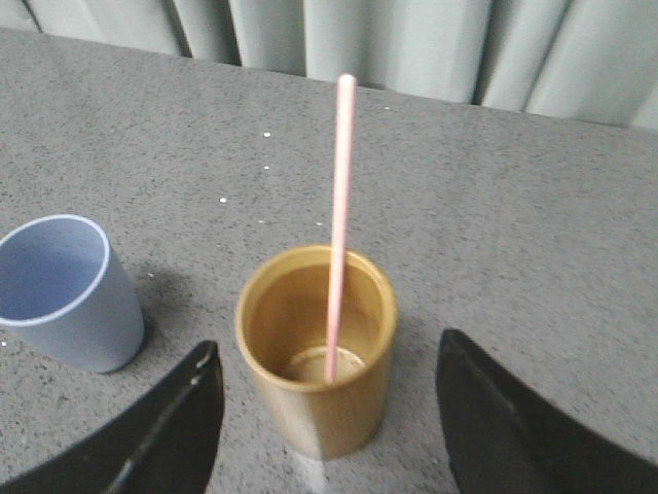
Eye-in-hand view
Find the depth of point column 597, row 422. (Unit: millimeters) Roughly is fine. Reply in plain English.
I'd estimate 341mm.

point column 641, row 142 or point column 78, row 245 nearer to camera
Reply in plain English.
The closer one is point column 78, row 245.

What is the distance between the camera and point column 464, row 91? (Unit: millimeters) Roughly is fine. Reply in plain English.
Maybe 537mm.

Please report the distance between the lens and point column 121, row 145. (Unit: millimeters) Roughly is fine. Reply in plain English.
Depth: 521mm.

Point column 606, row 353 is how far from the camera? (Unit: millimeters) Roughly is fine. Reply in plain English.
370mm or so.

